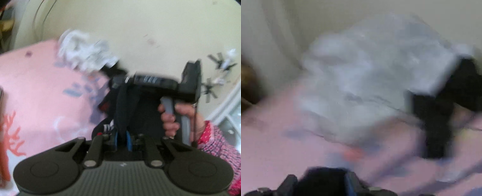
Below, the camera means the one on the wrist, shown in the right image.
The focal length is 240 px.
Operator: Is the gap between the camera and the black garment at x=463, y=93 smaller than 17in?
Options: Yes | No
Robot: Yes
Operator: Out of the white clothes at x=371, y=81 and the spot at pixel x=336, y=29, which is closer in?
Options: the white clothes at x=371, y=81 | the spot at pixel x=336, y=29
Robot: the white clothes at x=371, y=81
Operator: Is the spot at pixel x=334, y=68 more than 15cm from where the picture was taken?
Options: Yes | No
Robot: Yes
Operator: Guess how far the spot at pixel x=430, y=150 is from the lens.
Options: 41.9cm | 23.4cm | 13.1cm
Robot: 23.4cm
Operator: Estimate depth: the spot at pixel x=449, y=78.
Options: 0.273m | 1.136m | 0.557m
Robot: 0.273m
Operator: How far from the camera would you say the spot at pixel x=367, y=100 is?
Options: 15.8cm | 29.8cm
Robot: 29.8cm
